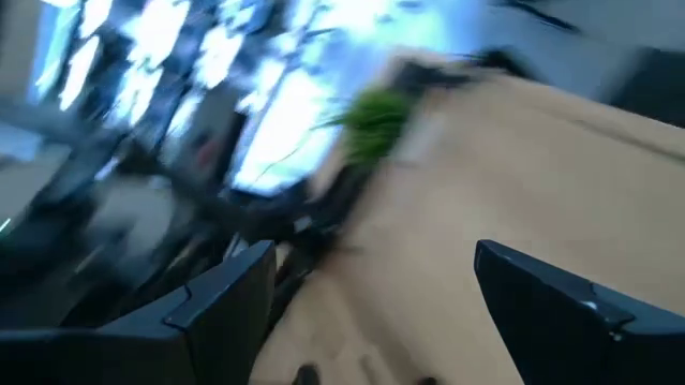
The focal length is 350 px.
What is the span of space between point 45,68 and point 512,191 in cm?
377.8

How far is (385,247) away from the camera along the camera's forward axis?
511 millimetres

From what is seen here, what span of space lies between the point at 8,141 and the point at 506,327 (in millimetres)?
3284

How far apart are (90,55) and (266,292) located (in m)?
3.663

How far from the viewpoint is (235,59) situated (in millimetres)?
2798

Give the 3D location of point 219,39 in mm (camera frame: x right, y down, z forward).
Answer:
(-982, -1223, 2778)

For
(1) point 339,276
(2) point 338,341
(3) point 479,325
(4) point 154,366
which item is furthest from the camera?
(1) point 339,276

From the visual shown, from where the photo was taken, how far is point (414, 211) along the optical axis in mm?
425

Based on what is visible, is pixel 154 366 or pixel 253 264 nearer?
pixel 154 366

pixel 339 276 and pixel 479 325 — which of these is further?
pixel 339 276

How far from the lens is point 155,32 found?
2926 millimetres

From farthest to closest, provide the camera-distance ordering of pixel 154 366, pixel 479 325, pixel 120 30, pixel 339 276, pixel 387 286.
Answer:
pixel 120 30, pixel 339 276, pixel 387 286, pixel 479 325, pixel 154 366

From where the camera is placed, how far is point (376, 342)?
1.634ft

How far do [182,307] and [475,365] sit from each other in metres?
0.360

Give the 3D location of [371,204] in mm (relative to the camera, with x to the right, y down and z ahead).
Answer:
(51, 21, 602)

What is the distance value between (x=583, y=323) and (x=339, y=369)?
0.546m

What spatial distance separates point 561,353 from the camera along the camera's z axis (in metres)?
0.070

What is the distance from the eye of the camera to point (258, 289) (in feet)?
0.295

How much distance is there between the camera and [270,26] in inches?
110.82

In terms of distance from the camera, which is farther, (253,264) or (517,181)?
(517,181)

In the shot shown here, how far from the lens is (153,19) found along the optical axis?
9.498 ft

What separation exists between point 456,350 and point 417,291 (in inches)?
3.30

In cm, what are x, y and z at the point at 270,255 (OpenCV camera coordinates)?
(-2.0, 1.8, 9.9)
